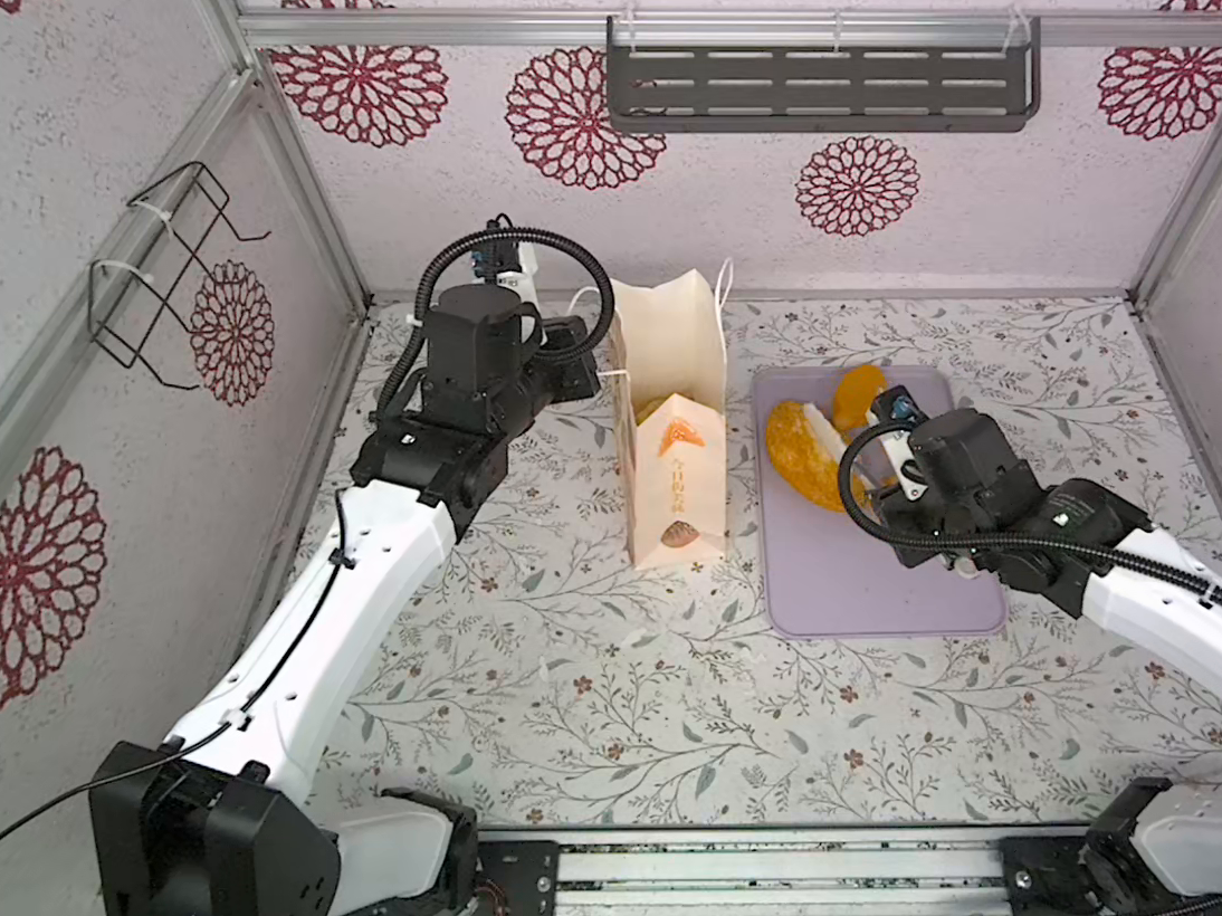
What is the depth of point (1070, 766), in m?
0.825
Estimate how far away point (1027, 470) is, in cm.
60.9
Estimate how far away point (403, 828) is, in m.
0.594
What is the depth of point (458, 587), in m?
0.947
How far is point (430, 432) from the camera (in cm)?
55.6
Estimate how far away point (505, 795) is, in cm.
80.7
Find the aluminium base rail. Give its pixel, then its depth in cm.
(864, 886), 76.7 cm
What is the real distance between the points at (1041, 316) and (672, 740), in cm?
79.1
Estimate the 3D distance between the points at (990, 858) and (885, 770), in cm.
12.0
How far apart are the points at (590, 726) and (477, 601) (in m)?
0.194
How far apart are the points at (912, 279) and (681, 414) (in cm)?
61.4
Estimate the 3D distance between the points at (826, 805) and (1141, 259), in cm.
90.9
